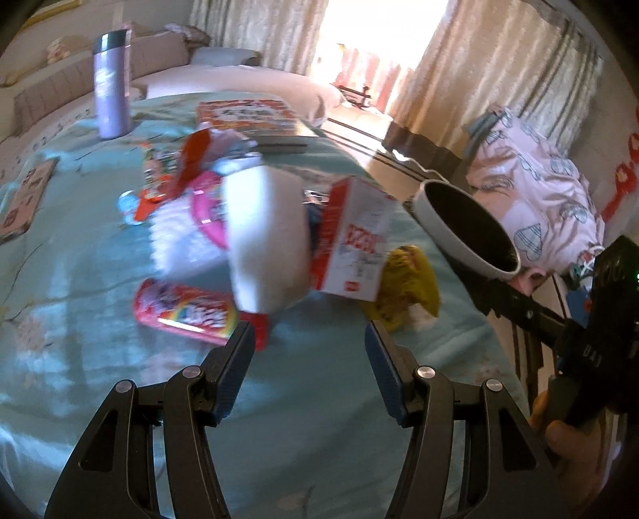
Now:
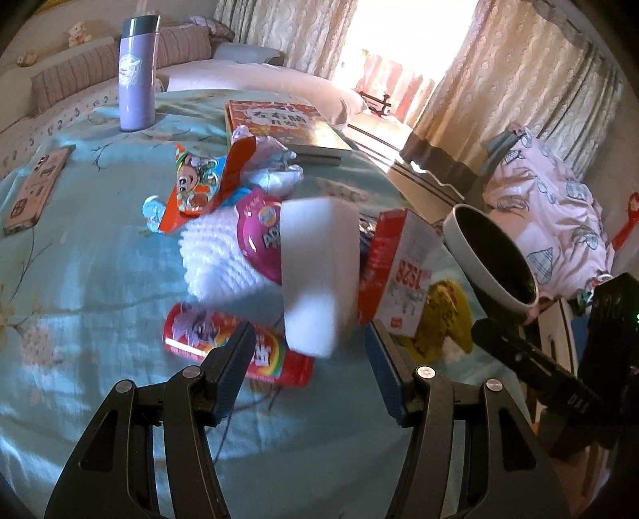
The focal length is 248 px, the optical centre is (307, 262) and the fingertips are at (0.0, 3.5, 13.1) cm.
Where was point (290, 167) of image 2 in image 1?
[248, 154]
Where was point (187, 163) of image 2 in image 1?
[152, 157]
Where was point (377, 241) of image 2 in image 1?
[329, 211]
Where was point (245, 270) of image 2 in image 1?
[207, 246]
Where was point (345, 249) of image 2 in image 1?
[284, 215]
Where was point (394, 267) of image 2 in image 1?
[342, 231]
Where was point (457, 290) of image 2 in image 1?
[418, 253]
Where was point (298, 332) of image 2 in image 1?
[246, 293]
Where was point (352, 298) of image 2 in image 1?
[299, 262]
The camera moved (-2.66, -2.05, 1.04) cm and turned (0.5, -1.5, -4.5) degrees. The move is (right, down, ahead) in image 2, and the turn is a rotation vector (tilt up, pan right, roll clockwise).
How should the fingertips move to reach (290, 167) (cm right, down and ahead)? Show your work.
In image 1: (248, 154)
Lens distortion: too large to triangulate
Depth ≈ 20.9 cm
Right of the camera ≈ -1.6 cm
Down from the camera ≈ -8.5 cm
Offset = (right, down, depth) - fingertips = (-1.6, -8.5, 20.9) - (0.0, 3.5, 13.1) = (-1.6, -12.0, 7.8) cm
Would closing now pinch that exact spot? no
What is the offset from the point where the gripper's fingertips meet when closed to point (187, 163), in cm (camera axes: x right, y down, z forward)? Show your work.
In image 1: (152, 157)
Lens distortion: too large to triangulate
Depth ≈ 14.0 cm
Right of the camera ≈ -7.9 cm
Down from the camera ≈ -6.6 cm
Offset = (right, down, depth) - fingertips = (-7.9, -6.6, 14.0) - (0.0, 3.5, 13.1) = (-7.9, -10.1, 0.9) cm
Would closing now pinch that exact spot? no
